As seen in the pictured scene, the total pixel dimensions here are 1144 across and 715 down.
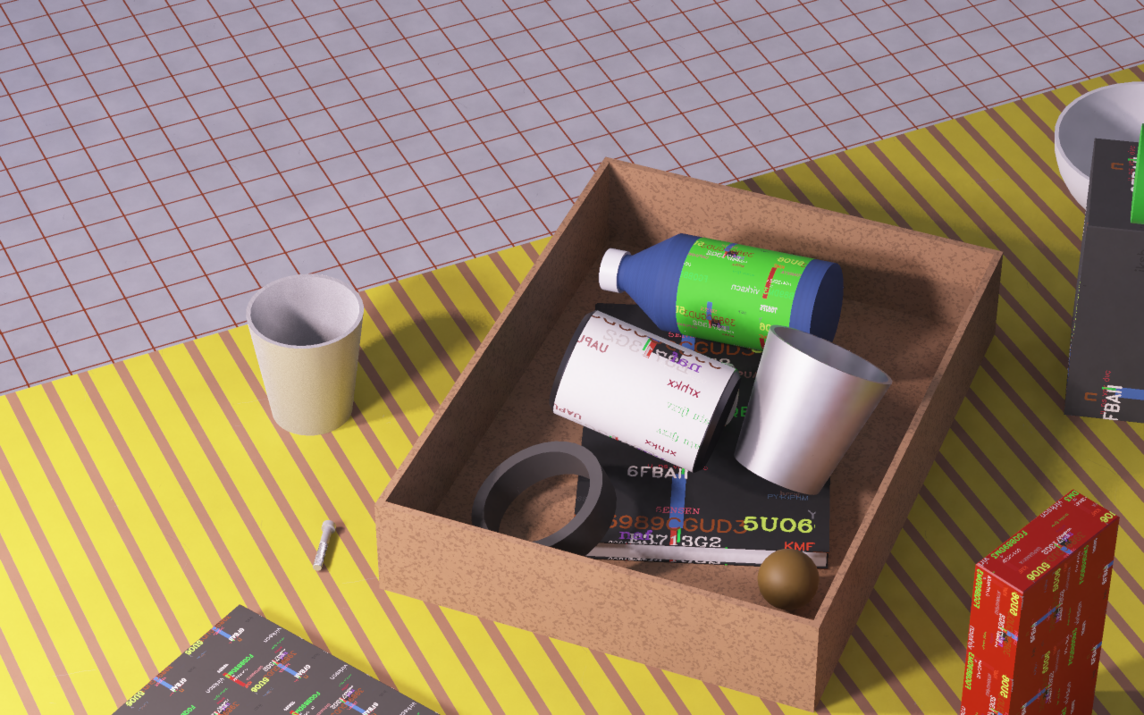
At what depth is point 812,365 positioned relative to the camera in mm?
2094

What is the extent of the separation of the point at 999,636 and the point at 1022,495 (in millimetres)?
298

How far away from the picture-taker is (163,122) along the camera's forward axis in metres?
3.802

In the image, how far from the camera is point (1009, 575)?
6.169 ft

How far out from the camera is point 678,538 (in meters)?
2.131

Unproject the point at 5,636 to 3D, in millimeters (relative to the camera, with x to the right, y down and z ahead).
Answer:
(-365, 180, 2092)

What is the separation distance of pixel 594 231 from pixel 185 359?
1.021 ft

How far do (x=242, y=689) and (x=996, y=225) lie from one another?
2.355 ft

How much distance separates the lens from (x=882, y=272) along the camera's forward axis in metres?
2.317

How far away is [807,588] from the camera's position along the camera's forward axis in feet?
6.824

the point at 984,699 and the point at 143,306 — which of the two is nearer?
the point at 984,699

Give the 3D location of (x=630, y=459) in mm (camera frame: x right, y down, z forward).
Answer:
(40, 69, 2190)

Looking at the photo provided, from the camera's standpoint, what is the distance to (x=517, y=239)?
3631 millimetres

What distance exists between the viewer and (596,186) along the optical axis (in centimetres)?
233.8

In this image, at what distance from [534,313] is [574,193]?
1.429 m

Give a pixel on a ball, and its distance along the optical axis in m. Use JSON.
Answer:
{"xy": [788, 579], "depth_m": 2.076}

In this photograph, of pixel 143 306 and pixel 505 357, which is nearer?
pixel 505 357
